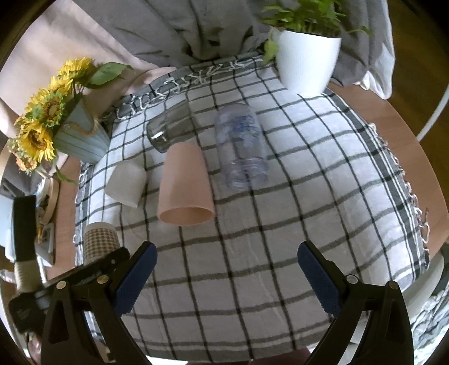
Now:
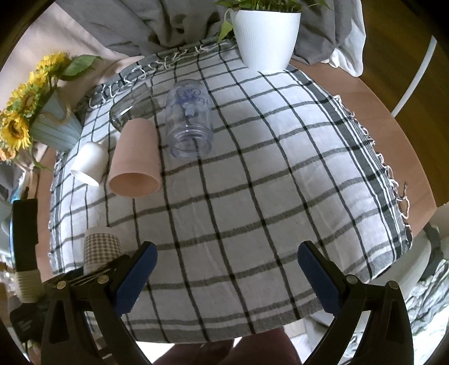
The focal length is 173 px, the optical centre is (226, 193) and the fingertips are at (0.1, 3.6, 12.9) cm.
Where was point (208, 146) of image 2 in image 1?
[263, 178]
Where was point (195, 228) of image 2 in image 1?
[249, 259]
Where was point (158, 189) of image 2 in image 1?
[211, 219]
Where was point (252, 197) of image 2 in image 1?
[303, 229]
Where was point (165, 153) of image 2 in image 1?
[214, 180]
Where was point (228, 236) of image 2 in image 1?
[281, 266]
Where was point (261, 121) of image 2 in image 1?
[308, 151]
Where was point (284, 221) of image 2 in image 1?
[330, 252]
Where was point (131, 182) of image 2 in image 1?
[185, 213]
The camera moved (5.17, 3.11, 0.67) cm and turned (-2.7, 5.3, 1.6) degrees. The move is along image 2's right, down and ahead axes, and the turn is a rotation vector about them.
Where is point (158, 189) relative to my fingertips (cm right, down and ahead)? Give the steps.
In image 1: (211, 219)
Lens distortion: too large to triangulate
Depth ≈ 22.5 cm
Right of the camera ≈ -9.4 cm
Down from the camera ≈ -0.5 cm
From the fingertips = (right, down, depth) - fingertips = (-9.4, -0.5, 22.5) - (0.1, 3.6, 12.9) = (-9.5, -4.1, 9.6) cm
Would closing now pinch that exact spot? no
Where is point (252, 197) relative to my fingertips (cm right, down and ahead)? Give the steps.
In image 1: (303, 229)
Lens distortion: too large to triangulate
Depth ≈ 21.8 cm
Right of the camera = (x - centre x) · depth / focal length = (252 - 226) · 21.8 / 173 = 3.3 cm
Down from the camera = (y - centre y) · depth / focal length = (197 - 193) · 21.8 / 173 = 0.5 cm
From the fingertips = (right, down, depth) - fingertips = (3.3, 0.5, 21.8) - (0.1, 3.6, 12.9) = (3.2, -3.1, 8.9) cm
Would closing now pinch that exact spot? no
